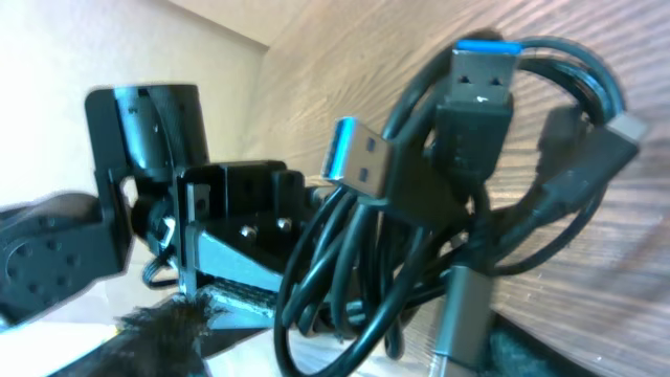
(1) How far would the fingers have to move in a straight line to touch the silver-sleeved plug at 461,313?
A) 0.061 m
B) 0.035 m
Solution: B
